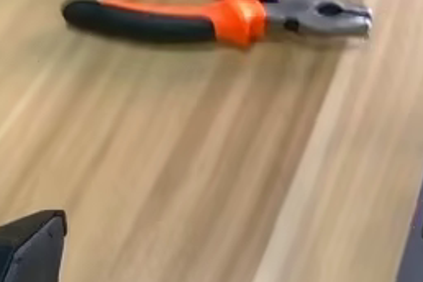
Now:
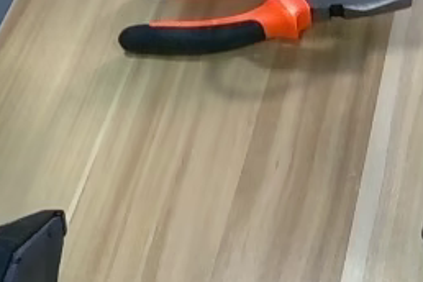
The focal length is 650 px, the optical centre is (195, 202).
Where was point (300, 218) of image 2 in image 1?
[215, 227]
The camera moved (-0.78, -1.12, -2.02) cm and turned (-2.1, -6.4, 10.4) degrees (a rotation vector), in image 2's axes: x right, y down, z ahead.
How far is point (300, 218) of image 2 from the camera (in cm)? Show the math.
Match in image 1: (215, 227)
Lens distortion: small
With the camera's turn undone = (215, 227) rotated by (2.1, 6.4, -10.4) degrees = (290, 193)
Parallax in y = 193 - 218 = -25 px
Pixels from centre = 193 - 202 = -9 px
Depth = (focal length · move down - pixels from centre · move ahead) / parallax = (650 · (-1.12) - (-9) · (-2.02)) / (-25) = (-728 - 18.18) / (-25) = -746.18 / (-25) = 29.8 cm
